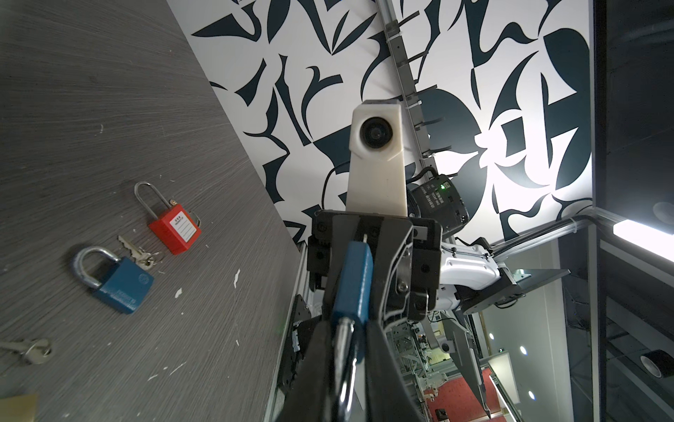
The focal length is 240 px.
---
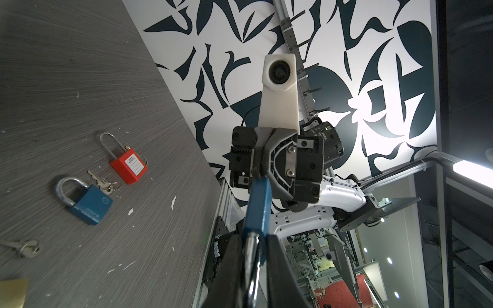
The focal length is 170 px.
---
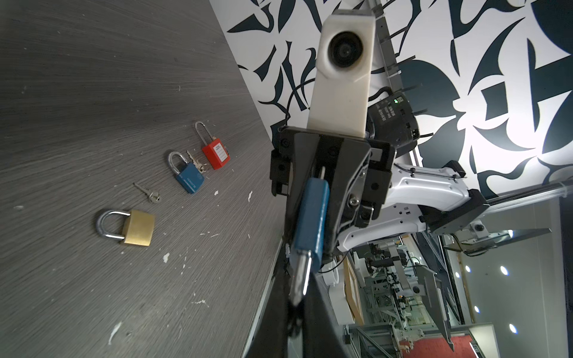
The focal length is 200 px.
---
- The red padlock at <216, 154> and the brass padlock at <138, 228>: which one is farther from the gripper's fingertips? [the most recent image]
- The red padlock
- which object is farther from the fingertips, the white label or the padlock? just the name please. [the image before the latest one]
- The white label
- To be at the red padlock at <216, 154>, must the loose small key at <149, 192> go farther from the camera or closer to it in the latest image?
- Farther
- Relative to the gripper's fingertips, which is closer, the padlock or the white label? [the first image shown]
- The padlock
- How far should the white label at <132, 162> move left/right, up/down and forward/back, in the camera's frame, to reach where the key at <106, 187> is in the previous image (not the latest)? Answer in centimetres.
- Left 1.2 centimeters, down 3.3 centimeters and back 3.8 centimeters
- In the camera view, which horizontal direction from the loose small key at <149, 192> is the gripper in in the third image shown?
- Right
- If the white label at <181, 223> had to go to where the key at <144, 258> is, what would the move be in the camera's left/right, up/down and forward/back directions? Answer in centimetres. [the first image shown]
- Left 1.3 centimeters, down 3.2 centimeters and back 3.9 centimeters
